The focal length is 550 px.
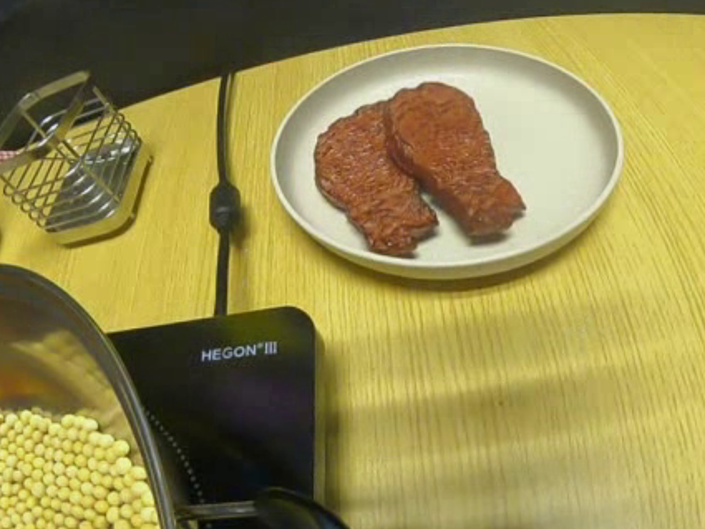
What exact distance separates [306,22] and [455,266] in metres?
0.319

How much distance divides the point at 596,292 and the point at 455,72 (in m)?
0.206

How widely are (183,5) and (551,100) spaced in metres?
0.313

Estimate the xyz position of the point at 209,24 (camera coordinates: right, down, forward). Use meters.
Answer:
(-0.116, -0.247, 0.419)

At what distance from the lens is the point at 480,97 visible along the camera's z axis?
34.4 cm

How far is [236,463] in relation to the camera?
0.175 metres

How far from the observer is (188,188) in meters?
0.357

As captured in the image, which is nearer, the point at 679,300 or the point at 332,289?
the point at 679,300

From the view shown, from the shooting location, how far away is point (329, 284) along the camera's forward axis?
0.284m

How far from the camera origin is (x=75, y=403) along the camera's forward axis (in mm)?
180

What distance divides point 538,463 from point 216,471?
0.132 m

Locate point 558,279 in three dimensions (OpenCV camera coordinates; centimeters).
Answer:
(10.4, 0.6, 25.5)

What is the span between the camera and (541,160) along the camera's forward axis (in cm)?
30.0

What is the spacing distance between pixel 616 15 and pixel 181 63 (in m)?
0.409

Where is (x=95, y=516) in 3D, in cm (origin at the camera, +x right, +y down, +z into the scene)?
(-9.0, 10.1, 15.3)

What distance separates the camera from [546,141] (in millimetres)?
307

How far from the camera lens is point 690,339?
21.5cm

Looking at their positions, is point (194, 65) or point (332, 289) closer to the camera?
point (332, 289)

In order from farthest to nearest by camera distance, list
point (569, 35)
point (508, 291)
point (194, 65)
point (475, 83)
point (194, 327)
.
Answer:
point (194, 65) > point (569, 35) > point (475, 83) > point (508, 291) > point (194, 327)

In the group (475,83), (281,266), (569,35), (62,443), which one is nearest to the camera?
(62,443)

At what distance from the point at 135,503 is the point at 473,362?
0.525 feet

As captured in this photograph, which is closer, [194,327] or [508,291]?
[194,327]

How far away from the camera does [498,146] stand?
0.315 metres
